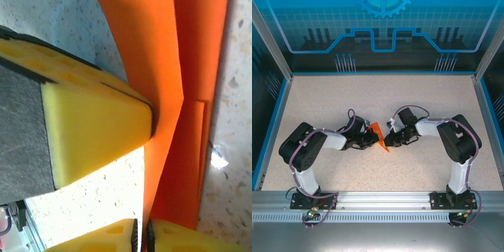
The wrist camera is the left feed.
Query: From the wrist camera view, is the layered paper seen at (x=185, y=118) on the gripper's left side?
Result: Nope.
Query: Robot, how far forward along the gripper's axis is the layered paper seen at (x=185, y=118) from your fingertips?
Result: ~0.007 m.
